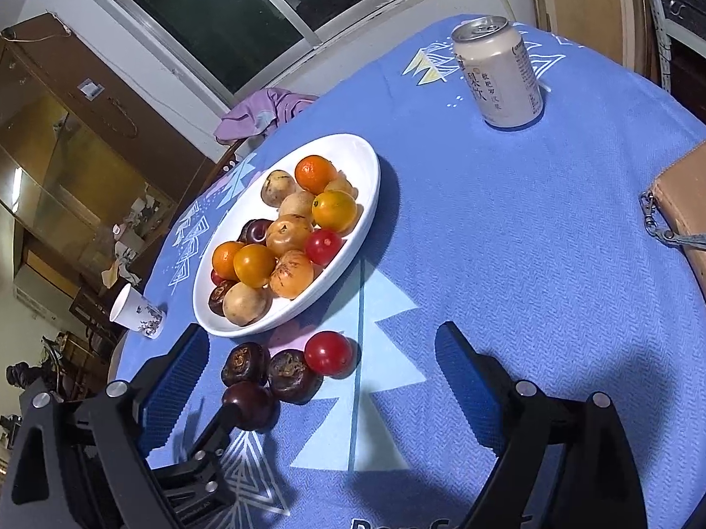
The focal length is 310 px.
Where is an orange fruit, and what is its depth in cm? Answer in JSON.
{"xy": [314, 172], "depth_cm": 30.0}
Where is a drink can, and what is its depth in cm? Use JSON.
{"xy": [490, 50], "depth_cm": 16.9}
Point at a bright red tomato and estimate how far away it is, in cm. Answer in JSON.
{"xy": [328, 350], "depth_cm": 18.5}
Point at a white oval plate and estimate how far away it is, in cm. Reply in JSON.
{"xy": [352, 156], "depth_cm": 31.0}
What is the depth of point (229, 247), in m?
0.299
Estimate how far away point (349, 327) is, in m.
0.217
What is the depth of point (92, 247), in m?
1.627
